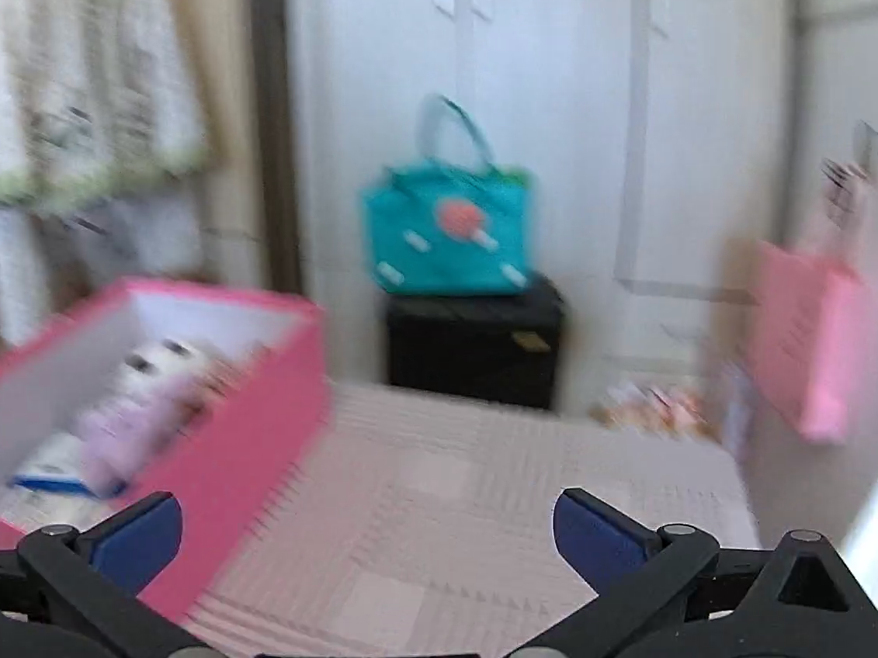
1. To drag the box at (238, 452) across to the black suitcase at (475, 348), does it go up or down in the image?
Up.
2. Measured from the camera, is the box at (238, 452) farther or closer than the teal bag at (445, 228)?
Closer.
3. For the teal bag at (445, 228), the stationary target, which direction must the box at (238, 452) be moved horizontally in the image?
Right.
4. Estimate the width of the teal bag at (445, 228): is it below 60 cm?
Yep.
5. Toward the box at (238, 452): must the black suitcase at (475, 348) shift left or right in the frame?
Left.
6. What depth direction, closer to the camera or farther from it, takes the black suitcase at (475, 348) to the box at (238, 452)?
Closer.
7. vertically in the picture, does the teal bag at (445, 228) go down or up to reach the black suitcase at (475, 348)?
Down.
